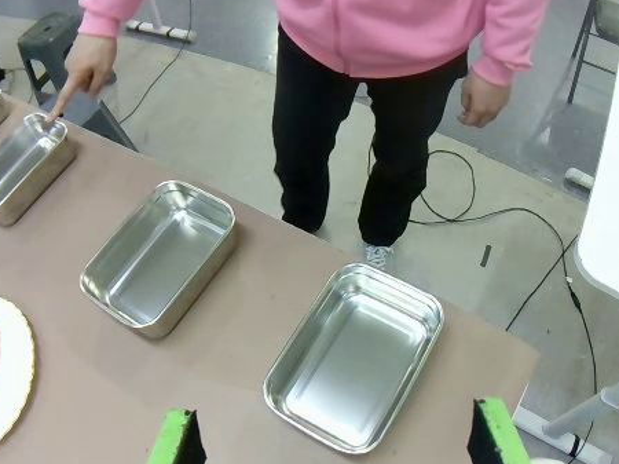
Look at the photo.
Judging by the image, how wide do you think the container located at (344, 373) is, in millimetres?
134 mm or so.
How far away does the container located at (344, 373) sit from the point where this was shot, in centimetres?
53.7 cm.
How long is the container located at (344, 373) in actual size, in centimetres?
close to 19.0 cm
